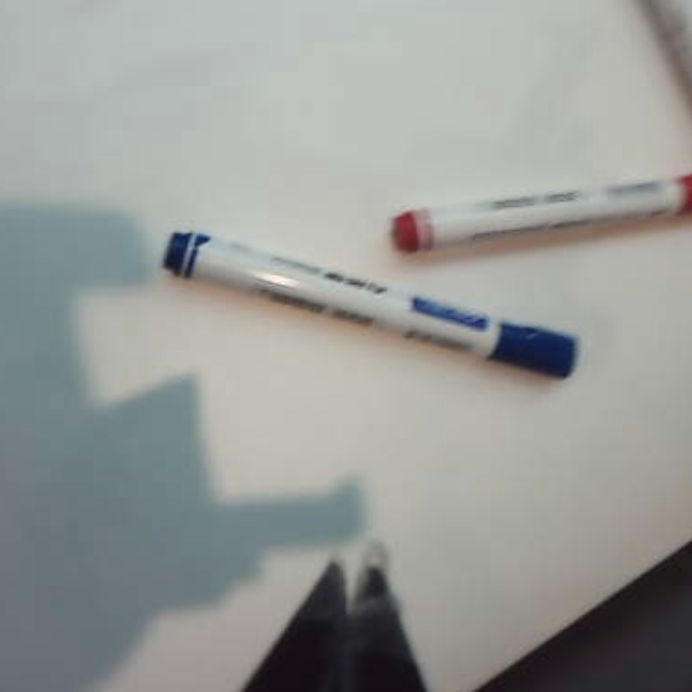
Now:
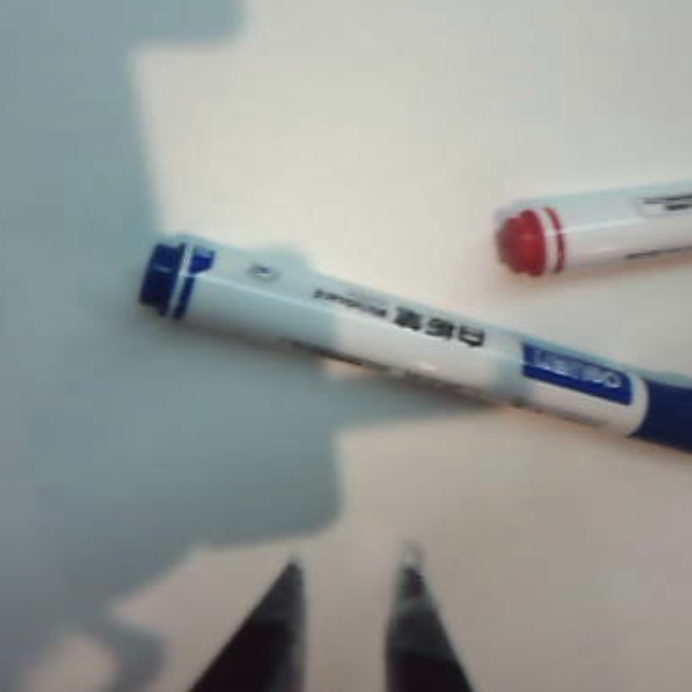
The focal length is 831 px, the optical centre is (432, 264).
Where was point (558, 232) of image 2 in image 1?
[427, 222]
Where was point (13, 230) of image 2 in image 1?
[85, 231]
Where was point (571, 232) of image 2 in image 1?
[436, 223]
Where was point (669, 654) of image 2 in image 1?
[543, 533]
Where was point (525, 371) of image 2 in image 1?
[413, 310]
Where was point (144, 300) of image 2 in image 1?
[165, 265]
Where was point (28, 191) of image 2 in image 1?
[95, 208]
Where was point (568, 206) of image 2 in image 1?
[433, 208]
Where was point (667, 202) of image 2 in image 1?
[495, 204]
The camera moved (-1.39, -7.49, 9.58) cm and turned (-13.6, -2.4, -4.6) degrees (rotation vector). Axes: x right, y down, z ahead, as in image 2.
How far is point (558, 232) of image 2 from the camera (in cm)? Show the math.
In image 1: (427, 222)
Lens distortion: small
Corrected for the turn = (427, 222) rotated by (13.6, 2.4, 4.6) degrees = (474, 19)
Shift in y = 19 − 232 = -213 px
Pixels from centre = 19 − 264 = -245 px
Depth = (focal length × move down − pixels from centre × move ahead) ÷ shift = (831 × (-7.49) − (-245) × 9.58) ÷ (-213) = (-6224.19 − (-2347.1)) ÷ (-213) = -3877.09 ÷ (-213) = 18.2 cm
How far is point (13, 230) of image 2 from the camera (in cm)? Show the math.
In image 1: (85, 231)
Lens distortion: small
Corrected for the turn = (85, 231) rotated by (13.6, 2.4, 4.6) degrees = (123, 2)
Shift in y = 2 − 230 = -228 px
Pixels from centre = 2 − 264 = -262 px
Depth = (focal length × move down − pixels from centre × move ahead) ÷ shift = (831 × (-7.49) − (-262) × 9.58) ÷ (-228) = (-6224.19 − (-2509.96)) ÷ (-228) = -3714.23 ÷ (-228) = 16.3 cm
